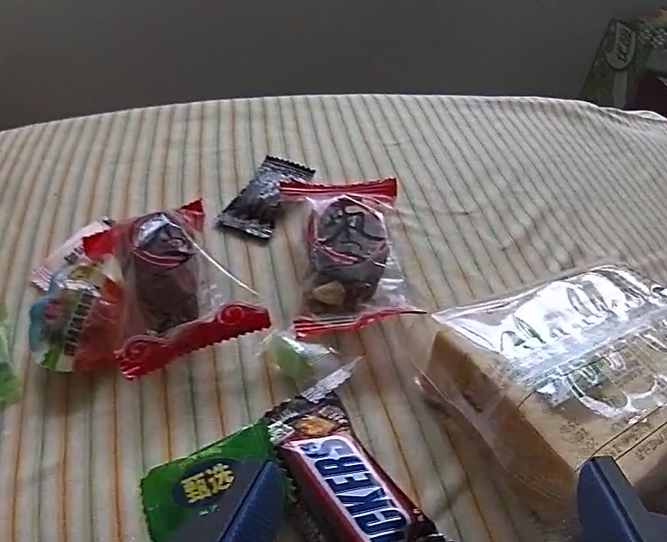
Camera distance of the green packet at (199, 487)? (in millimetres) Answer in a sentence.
The green packet at (199, 487) sits about 138 millimetres away.

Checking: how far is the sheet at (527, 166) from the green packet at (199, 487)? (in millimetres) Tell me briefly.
Somewhere around 258 millimetres.

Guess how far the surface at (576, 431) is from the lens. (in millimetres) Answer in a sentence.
It's roughly 132 millimetres from the lens.

